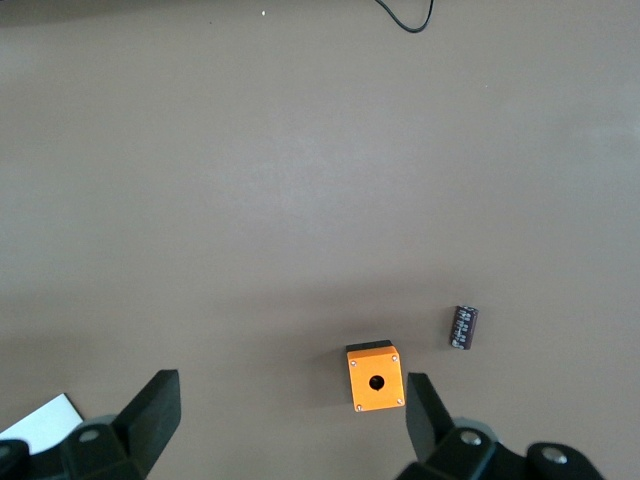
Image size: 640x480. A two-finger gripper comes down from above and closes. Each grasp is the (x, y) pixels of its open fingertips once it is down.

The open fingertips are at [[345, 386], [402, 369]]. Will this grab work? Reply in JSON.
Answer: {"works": true}

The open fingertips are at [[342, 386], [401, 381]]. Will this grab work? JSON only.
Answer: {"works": true}

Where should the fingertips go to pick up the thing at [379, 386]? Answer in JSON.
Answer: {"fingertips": [[343, 377], [402, 370]]}

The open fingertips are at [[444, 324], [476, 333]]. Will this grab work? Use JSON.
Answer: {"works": true}

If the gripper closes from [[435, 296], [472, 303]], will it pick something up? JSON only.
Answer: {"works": false, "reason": "finger_hits_object"}

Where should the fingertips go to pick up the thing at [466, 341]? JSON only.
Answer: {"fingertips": [[454, 349], [469, 301]]}

